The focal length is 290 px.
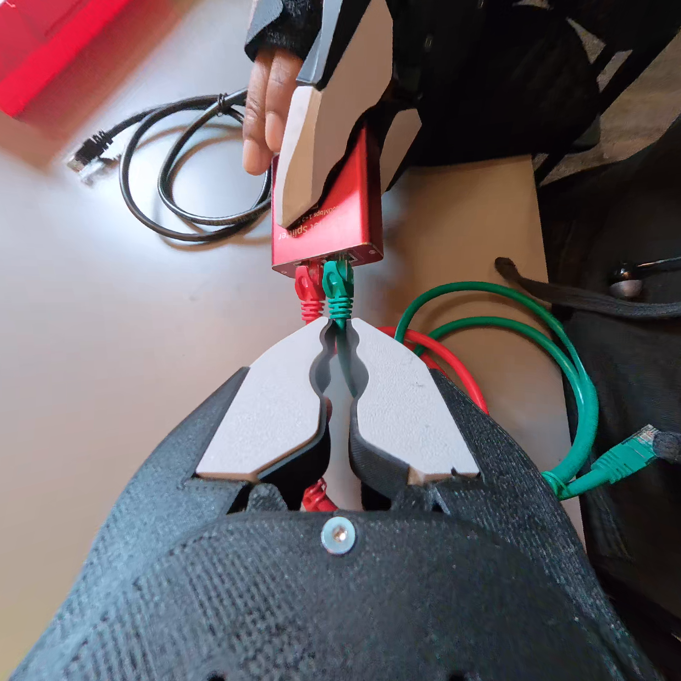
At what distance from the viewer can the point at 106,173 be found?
8.92 inches

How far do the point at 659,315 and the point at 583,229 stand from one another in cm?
8.3

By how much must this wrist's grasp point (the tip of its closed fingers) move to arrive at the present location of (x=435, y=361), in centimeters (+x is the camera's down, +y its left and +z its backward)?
(2.3, -6.4, -4.7)

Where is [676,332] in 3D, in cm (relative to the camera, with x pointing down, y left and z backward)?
(-0.4, -16.8, -14.3)

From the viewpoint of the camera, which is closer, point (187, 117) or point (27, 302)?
point (27, 302)

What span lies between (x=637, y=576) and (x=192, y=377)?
0.301 m

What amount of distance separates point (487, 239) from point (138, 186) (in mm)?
272

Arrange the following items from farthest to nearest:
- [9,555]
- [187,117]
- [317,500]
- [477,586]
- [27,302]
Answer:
1. [187,117]
2. [27,302]
3. [9,555]
4. [317,500]
5. [477,586]

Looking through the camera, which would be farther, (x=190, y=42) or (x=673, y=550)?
(x=190, y=42)

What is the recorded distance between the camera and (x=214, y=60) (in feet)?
0.812

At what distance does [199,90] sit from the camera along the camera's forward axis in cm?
24.1

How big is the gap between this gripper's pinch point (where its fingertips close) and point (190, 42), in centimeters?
30.6

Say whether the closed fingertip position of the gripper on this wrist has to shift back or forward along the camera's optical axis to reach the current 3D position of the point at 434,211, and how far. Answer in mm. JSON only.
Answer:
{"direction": "forward", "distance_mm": 72}

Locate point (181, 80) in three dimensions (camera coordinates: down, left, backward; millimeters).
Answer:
(-222, 136, -244)

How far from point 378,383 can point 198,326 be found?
0.525ft

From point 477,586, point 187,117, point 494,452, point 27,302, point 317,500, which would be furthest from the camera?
point 187,117

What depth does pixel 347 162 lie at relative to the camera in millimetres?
136

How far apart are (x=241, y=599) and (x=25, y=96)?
39.1 centimetres

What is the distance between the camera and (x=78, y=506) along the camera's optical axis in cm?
17.8

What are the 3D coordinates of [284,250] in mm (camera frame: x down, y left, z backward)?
(-47, 29, -148)

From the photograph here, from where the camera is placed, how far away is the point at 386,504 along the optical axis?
0.578 feet

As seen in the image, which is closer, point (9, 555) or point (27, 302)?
point (9, 555)

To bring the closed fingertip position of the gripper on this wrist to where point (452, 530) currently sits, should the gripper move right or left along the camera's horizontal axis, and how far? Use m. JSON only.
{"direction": "right", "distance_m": 0.020}

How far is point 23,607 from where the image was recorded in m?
0.167

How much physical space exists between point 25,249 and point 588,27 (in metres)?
0.356

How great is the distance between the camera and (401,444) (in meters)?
0.070

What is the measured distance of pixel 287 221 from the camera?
14.1 cm
